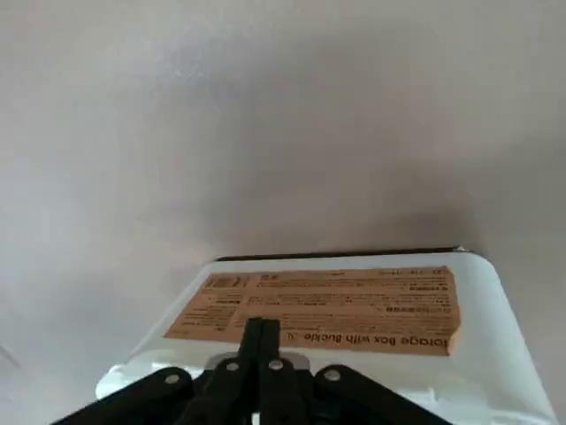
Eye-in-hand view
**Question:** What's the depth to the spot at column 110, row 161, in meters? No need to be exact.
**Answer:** Its depth is about 0.25m.

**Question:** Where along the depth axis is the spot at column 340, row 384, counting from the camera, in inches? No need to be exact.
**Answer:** Estimated at 4in.

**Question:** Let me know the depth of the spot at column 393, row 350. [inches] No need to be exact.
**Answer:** About 6in from the camera.

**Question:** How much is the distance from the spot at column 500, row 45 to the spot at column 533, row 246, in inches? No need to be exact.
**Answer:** Estimated: 4in.

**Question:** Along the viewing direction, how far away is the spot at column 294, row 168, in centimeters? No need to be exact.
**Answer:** Roughly 21cm.

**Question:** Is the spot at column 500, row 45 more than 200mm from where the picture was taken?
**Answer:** no

